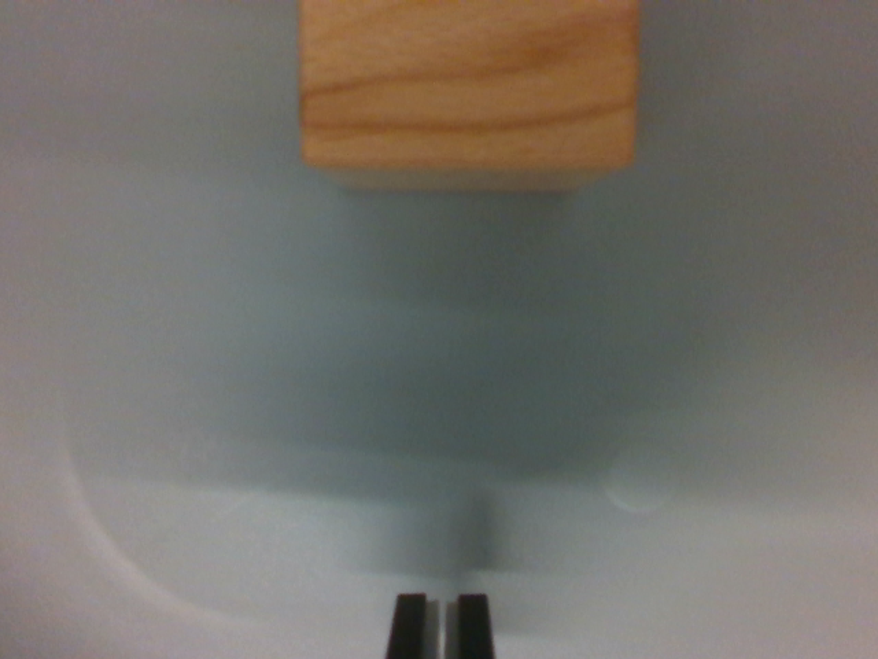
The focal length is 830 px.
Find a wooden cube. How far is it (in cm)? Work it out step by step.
Pixel: (476, 95)
Opposite edges: (299, 94), (635, 94)
Apparent size = 635 - 299 = 336 px
Real size ≈ 4.3 cm
Depth = focal length * real size / apparent size = 830 * 4.3 / 336 = 10.6 cm
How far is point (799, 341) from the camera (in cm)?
15.4
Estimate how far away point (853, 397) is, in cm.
15.6
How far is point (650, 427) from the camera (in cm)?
15.6
